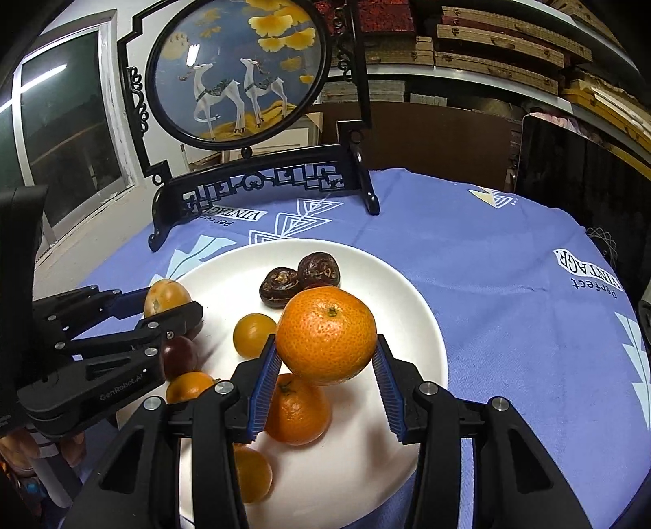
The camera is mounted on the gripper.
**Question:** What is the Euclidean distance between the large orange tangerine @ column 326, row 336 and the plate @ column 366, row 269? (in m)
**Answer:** 0.130 m

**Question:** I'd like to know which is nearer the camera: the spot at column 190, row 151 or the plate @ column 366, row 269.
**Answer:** the plate @ column 366, row 269

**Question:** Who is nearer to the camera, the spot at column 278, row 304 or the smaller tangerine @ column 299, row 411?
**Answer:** the smaller tangerine @ column 299, row 411

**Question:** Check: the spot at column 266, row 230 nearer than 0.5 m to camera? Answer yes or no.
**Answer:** yes

